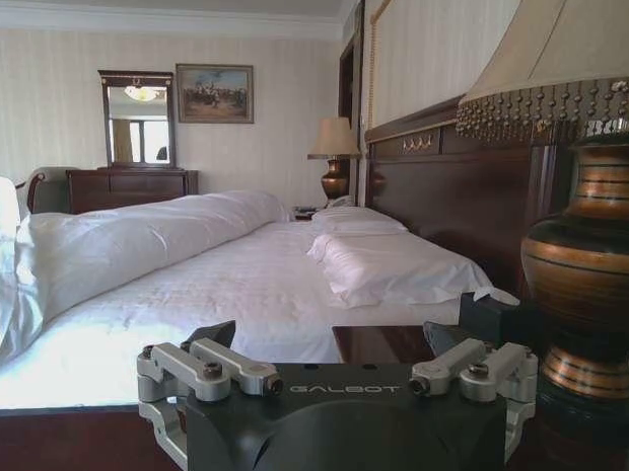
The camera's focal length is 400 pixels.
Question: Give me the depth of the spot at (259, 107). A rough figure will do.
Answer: 434 cm

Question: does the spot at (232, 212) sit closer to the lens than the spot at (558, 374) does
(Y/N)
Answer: N

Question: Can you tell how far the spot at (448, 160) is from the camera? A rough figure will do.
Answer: 149 cm

